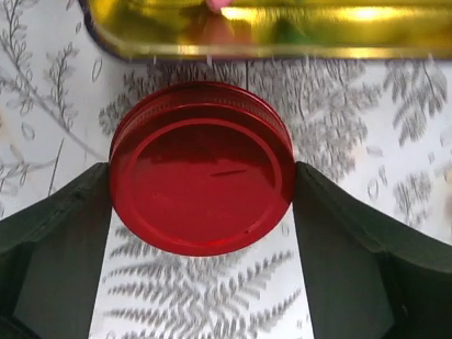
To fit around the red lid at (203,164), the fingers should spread 6.0 centimetres.
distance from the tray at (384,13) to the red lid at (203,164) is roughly 7.8 centimetres
